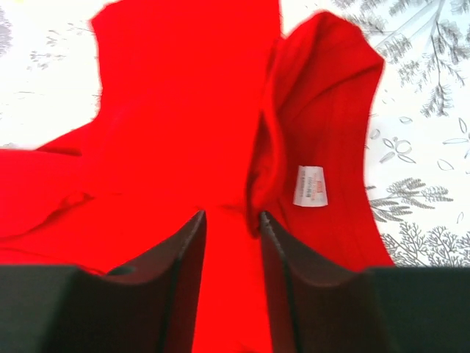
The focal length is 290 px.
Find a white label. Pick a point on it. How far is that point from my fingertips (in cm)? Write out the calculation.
Where the fingertips would meet: at (232, 217), depth ≈ 14.9 cm
White label: at (311, 191), depth ≈ 18.6 cm
Ahead = object depth - fingertip depth = 18.6 - 14.9 = 3.7 cm
Right of the fingertips ≈ 5.0 cm
Down from the fingertips ≈ -1.2 cm
Straight-line distance = √(ahead² + right² + down²) = √(3.7² + 5.0² + (-1.2)²) = 6.3 cm
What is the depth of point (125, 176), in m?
0.233
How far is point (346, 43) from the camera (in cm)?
16.7
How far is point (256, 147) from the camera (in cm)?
17.2
